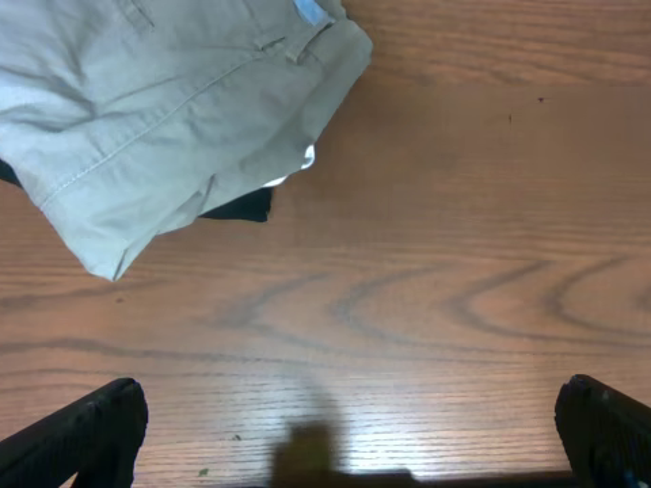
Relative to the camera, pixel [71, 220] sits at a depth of 0.28 m.
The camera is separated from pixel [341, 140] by 0.43 m.
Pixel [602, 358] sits 0.41 m from the camera.
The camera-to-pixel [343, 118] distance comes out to 0.43 m.
